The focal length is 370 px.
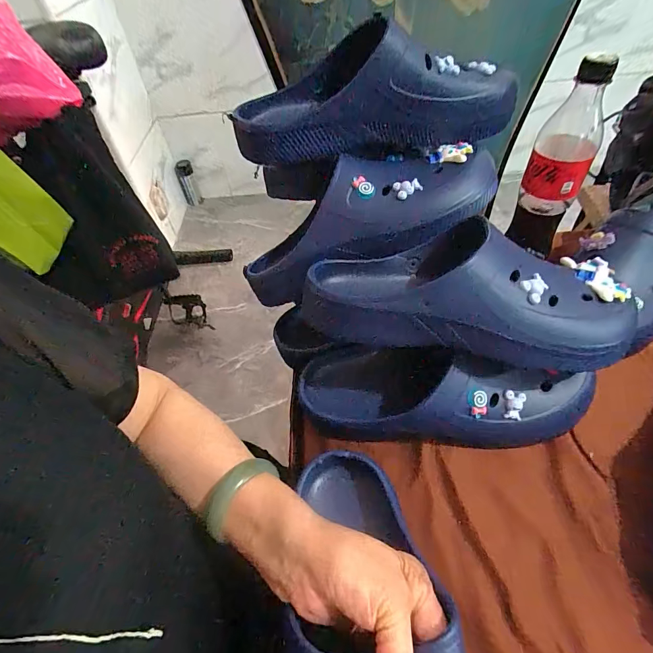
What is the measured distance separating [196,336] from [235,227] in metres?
0.645

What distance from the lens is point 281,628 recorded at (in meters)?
0.287

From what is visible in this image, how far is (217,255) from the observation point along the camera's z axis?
5.136 ft

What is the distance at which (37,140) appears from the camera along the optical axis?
1.643 feet

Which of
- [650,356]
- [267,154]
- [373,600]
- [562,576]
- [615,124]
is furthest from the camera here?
[615,124]

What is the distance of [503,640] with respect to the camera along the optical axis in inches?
10.57

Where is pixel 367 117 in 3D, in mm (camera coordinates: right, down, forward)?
(40, -207, 376)

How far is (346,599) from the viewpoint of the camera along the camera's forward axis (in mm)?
215

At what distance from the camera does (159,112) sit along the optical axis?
5.116 feet

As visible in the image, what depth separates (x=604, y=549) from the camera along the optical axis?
0.991 feet

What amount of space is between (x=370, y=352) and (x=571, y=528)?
0.732 ft

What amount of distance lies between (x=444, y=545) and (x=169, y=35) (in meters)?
1.786

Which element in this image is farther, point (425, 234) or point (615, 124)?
point (615, 124)

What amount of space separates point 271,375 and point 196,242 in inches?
29.91

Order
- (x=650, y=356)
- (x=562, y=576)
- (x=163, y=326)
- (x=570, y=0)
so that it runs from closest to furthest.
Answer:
(x=562, y=576), (x=650, y=356), (x=570, y=0), (x=163, y=326)

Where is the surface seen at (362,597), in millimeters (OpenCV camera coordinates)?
(20, 155, 212)

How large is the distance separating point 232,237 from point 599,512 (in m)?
1.568

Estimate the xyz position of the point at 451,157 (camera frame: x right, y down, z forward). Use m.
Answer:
(0.127, -0.172, 0.385)

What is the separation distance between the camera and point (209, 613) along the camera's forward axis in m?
0.278

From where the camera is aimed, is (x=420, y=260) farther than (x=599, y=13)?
No

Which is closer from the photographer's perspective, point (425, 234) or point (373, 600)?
point (373, 600)

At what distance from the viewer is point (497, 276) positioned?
0.950 feet

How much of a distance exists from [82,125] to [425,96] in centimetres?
50.5
